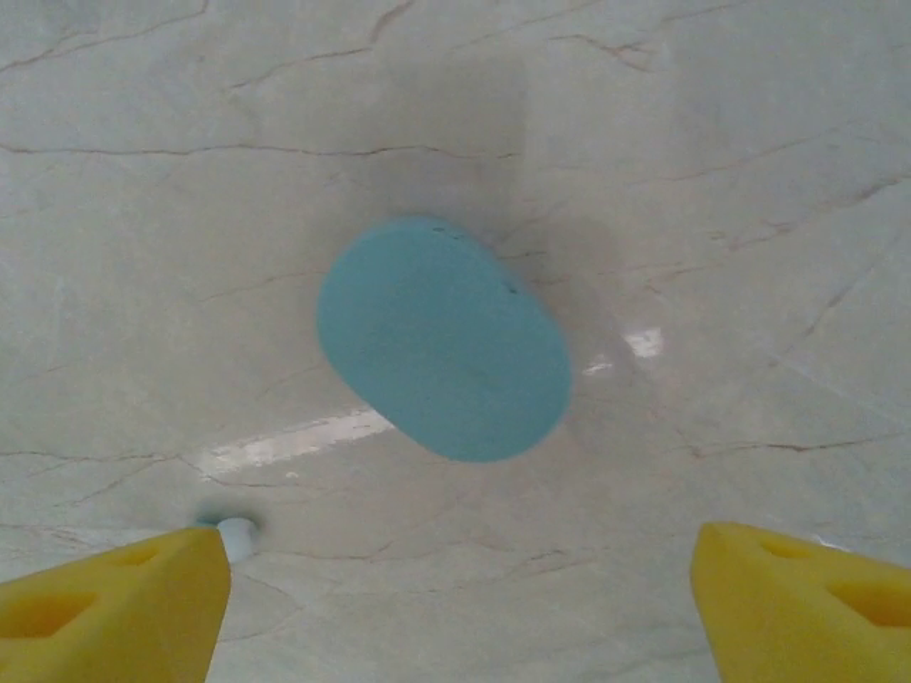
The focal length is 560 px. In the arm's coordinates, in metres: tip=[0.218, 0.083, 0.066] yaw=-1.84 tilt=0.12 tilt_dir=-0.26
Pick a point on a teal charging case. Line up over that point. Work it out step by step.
Teal charging case: pixel (441, 356)
Where the gripper would land: (456, 451)
Offset right in the picture ~ -0.003 m
Offset up in the picture ~ 0.023 m
Picture right, in the arm's axes = (cos(yaw), sin(yaw)) = (cos(-1.84), sin(-1.84)) = (-0.266, -0.964)
Picture up, in the arm's axes = (-sin(yaw), cos(yaw)) = (0.964, -0.266)
Move = offset right * picture right + offset up * picture up = -0.003 * (-0.266, -0.964) + 0.023 * (0.964, -0.266) = (0.023, -0.003) m
New position = tip + move = (0.218, 0.083) + (0.023, -0.003) = (0.241, 0.080) m
Distance to move = sqrt(0.023**2 + (-0.003)**2) = 0.023 m
Lined up before the move (within 0.02 m)? 0.023 >= 0.02, so no
